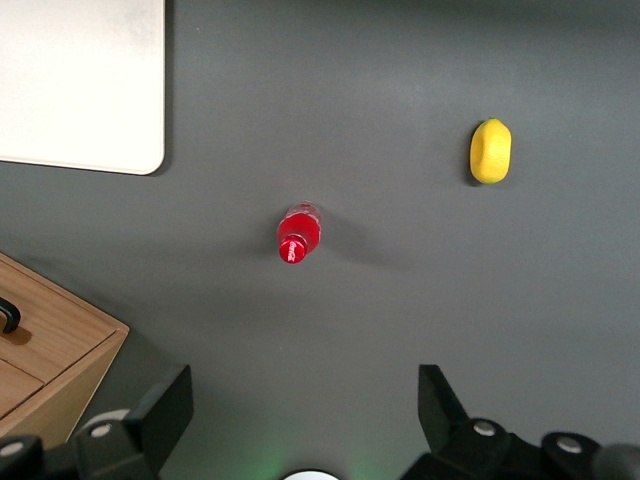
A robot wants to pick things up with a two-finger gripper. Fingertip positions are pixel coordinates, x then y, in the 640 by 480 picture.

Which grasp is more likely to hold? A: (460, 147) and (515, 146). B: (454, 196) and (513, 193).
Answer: A

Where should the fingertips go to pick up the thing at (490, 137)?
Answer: [[461, 151], [513, 150]]

